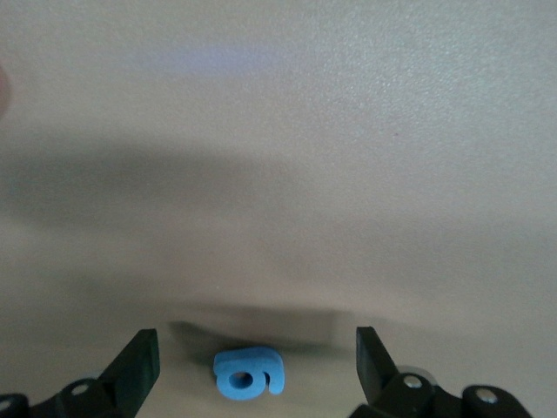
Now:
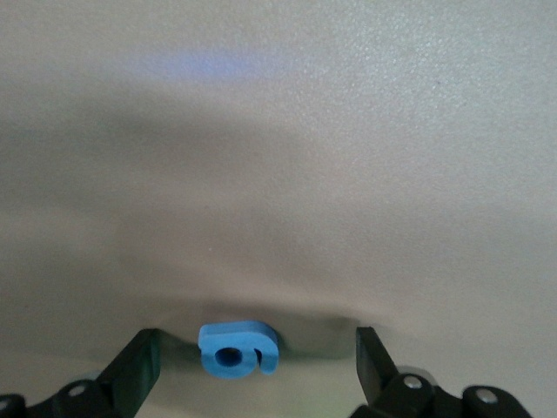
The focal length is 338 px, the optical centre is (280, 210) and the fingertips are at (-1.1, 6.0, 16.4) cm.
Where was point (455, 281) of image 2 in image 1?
[454, 282]
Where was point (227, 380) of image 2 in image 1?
[240, 401]
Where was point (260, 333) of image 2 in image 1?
[267, 357]
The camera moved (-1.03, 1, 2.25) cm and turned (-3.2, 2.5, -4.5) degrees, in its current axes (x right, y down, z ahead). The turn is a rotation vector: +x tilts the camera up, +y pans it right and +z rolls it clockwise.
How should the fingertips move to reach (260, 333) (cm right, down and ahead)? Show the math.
Match in image 1: (267, 357)
Lens distortion: small
Without the rotation = (267, 357) rotated by (3.2, -2.5, 4.5) degrees = (242, 334)
Shift in x = 242 − 260 = -18 px
Pixels from centre = 242 − 280 = -38 px
Depth = (focal length × move right − pixels from centre × move ahead) ÷ shift = (338 × (-1.03) − (-38) × 2.25) ÷ (-18) = (-348.14 − (-85.5)) ÷ (-18) = -262.64 ÷ (-18) = 14.6 cm
Right of the camera = (x − centre x) × depth ÷ focal length = (260 − 280) × 14.6 ÷ 338 = -0.9 cm
Down from the camera = (y − centre y) × depth ÷ focal length = (333 − 210) × 14.6 ÷ 338 = 5.3 cm
Offset = (right, down, depth) − fingertips = (-0.9, 5.3, 14.6) − (-1.1, 6.0, 16.4) = (0.2, -0.7, -1.8) cm
Between the fingers? yes
